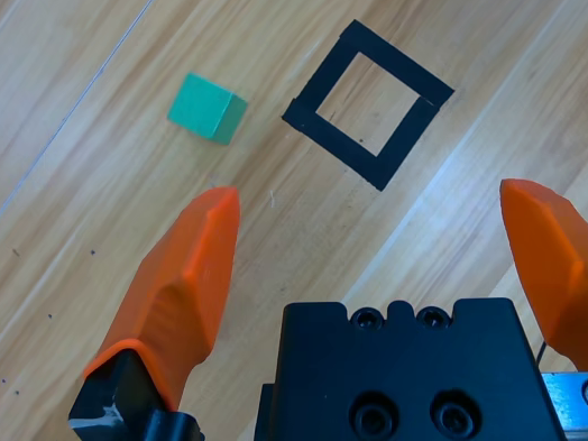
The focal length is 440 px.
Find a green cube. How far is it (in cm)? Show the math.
Location: (205, 109)
Edge pixels: (177, 95), (236, 124)
Apparent size = sqrt((236 - 177)**2 + (124 - 95)**2) = 66 px
Actual size ~ 5.0 cm
Depth = focal length * actual size / apparent size = 440 * 5.0 / 66 = 33.3 cm
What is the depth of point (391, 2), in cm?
36.5
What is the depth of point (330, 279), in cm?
36.3
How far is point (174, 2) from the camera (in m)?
0.378
